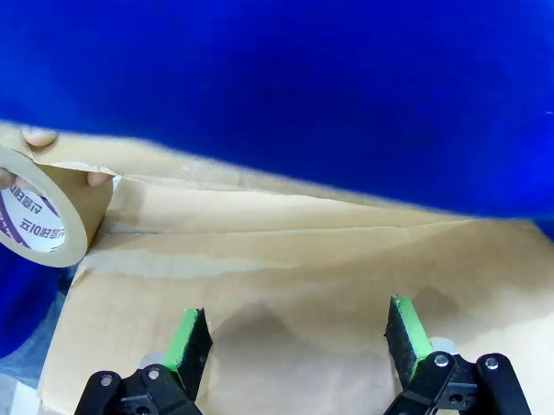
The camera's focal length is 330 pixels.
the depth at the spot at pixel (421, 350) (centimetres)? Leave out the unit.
10.0
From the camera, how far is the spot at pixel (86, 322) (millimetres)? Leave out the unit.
174
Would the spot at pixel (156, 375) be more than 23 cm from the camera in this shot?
no
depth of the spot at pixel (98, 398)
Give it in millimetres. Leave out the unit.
80
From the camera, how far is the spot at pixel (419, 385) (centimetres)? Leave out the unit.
8.0
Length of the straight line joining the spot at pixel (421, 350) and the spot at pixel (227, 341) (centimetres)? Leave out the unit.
9.5
